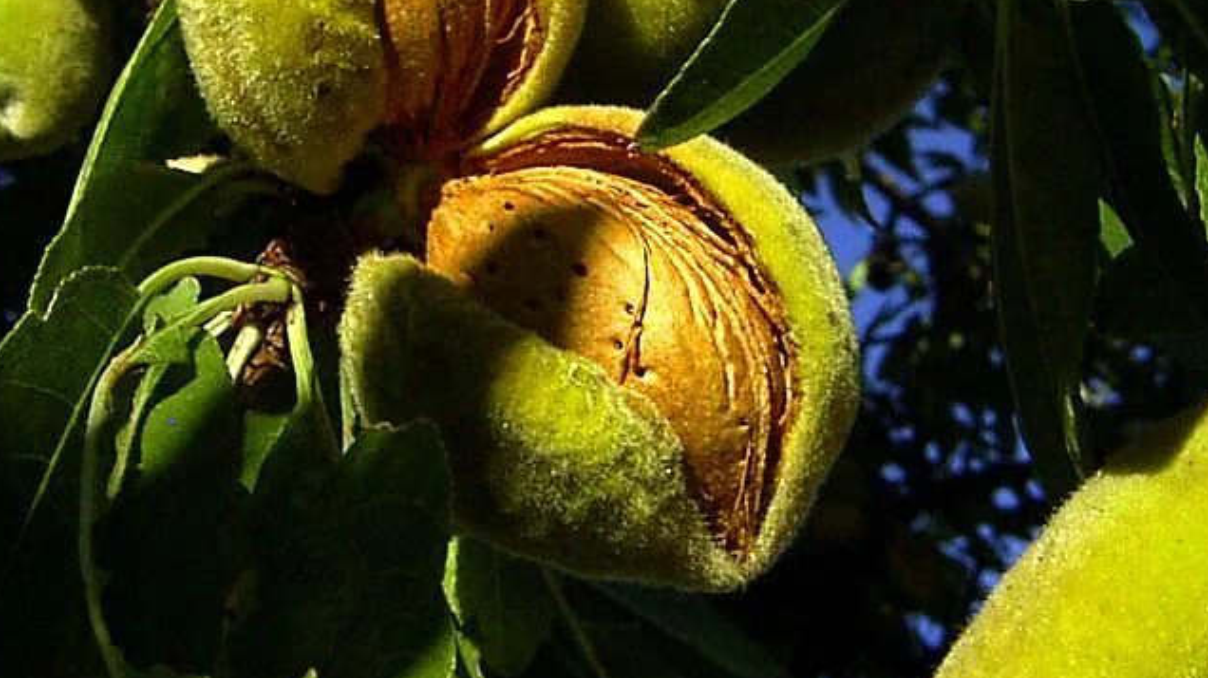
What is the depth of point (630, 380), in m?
0.173
